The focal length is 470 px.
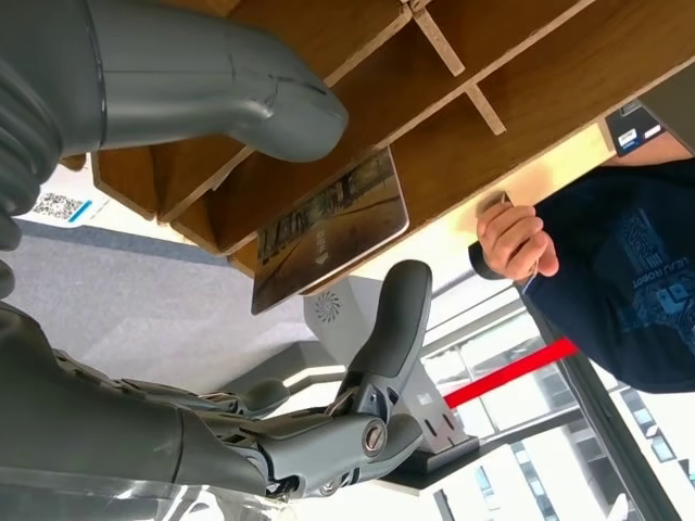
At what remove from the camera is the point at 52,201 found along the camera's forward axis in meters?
0.23

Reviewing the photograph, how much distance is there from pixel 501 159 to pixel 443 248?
1.288 ft

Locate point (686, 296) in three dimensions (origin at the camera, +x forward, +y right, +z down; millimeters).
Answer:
(598, 429, 46)

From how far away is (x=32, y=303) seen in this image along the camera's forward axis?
1676 mm

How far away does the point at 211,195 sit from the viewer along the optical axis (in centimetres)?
16.3

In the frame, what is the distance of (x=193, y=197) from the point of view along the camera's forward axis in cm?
14.2

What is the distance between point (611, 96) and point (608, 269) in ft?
1.99

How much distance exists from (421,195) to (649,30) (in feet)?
0.24

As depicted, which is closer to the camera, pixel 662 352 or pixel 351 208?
pixel 351 208

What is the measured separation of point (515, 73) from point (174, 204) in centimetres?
11.2

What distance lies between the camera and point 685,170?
0.62 m

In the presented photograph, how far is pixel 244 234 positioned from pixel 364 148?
48 mm

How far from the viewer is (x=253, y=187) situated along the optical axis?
0.16 metres

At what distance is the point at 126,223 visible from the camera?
298 mm

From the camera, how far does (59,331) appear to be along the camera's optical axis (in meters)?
1.91

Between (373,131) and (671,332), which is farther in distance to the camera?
(671,332)

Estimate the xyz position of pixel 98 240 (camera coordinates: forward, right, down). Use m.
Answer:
(1.517, -0.824, -0.066)

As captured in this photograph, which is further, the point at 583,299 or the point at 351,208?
the point at 583,299

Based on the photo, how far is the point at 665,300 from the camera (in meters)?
0.61

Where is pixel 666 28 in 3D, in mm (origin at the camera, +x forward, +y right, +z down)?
(126, 84, -61)

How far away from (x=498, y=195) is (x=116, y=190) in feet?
1.30
